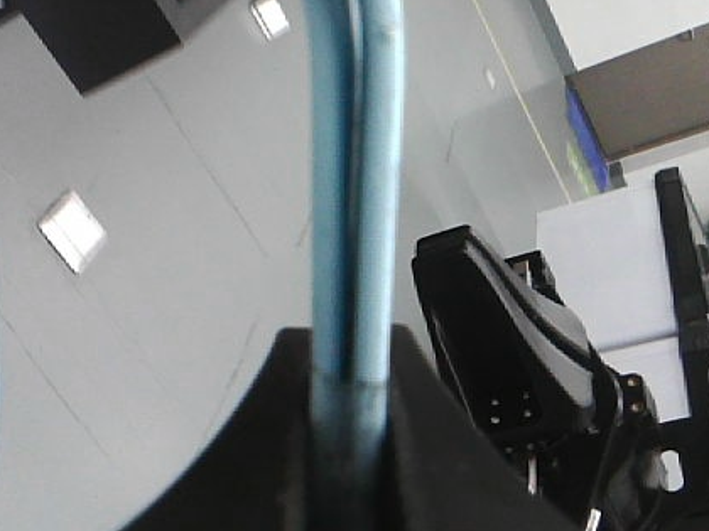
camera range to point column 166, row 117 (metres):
1.893
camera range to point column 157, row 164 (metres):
1.808
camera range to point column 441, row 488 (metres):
0.080
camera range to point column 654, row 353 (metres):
2.246
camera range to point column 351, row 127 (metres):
0.087
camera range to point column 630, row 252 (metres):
2.686
